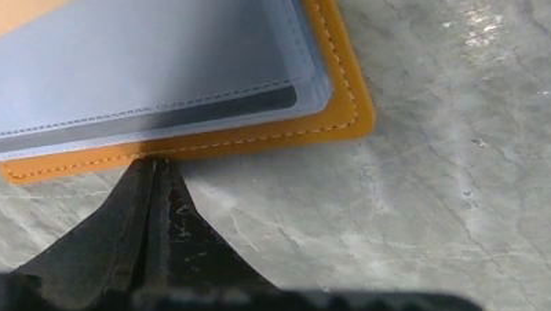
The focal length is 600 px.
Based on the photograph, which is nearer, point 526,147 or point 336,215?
point 526,147

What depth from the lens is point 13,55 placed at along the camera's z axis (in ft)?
0.399

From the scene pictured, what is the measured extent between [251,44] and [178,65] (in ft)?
0.052

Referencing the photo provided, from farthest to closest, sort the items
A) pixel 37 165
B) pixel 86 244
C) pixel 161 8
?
1. pixel 37 165
2. pixel 161 8
3. pixel 86 244

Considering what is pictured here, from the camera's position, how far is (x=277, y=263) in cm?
16.8

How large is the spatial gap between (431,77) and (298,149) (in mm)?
34

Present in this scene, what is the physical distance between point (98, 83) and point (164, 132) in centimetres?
1.8

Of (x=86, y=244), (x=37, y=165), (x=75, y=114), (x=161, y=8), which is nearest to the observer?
(x=86, y=244)

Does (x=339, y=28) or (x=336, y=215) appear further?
(x=336, y=215)

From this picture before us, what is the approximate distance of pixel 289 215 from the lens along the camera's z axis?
0.153m

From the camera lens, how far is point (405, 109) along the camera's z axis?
0.124 metres

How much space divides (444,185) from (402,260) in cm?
2.8

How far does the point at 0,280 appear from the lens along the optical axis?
0.109ft

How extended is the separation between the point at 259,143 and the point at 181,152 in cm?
1.9

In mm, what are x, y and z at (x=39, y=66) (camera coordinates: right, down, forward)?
(-51, -19, 123)

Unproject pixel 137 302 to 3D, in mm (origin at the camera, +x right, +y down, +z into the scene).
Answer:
(-8, 9, 36)

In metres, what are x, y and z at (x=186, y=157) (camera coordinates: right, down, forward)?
(-0.022, 0.000, 0.143)

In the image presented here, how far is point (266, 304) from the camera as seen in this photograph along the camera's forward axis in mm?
34

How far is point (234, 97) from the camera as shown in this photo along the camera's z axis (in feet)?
0.398

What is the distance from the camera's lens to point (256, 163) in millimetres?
143

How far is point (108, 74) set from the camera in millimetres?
122

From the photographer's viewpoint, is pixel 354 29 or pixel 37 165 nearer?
pixel 354 29
